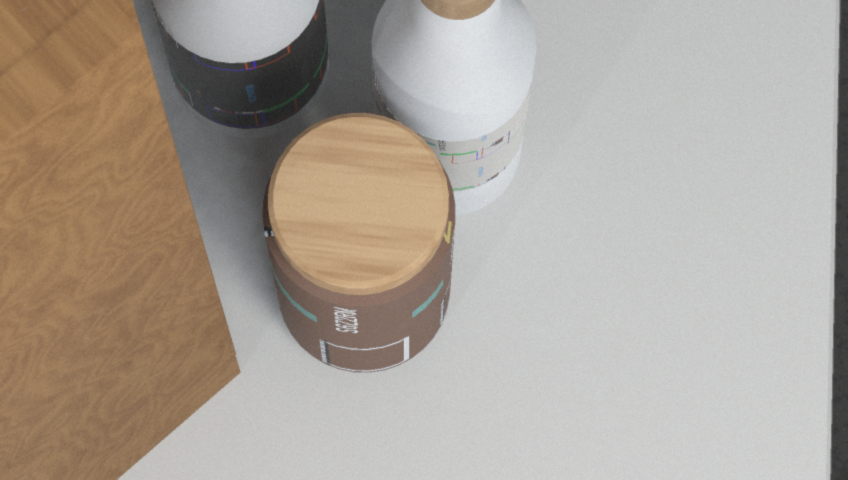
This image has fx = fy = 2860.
> What's the z-distance of the jar at column 360, row 241 from the camera?
1: 100.9 cm 2: 842.6 cm 3: 204.7 cm 4: 415.3 cm
1
> The surface at column 297, row 268 or the surface at column 833, row 62: which one is nearer the camera?
1: the surface at column 833, row 62 2: the surface at column 297, row 268
2
> how far away is the surface at column 205, row 372 from the camera in this shot
1: 58.2 cm 2: 110.1 cm
2
> How far away from the viewer does the surface at column 763, row 148 sit?
1: 117.6 cm 2: 176.8 cm
1
> Estimate the camera's range to the surface at column 385, row 325.
1: 106.2 cm 2: 54.3 cm
1
> please estimate depth for the surface at column 407, row 81
1: 51.5 cm 2: 102.2 cm 3: 25.9 cm 4: 13.0 cm
2
> depth from camera for the surface at column 218, row 74
1: 182.3 cm 2: 511.7 cm 3: 108.8 cm 4: 305.4 cm
3
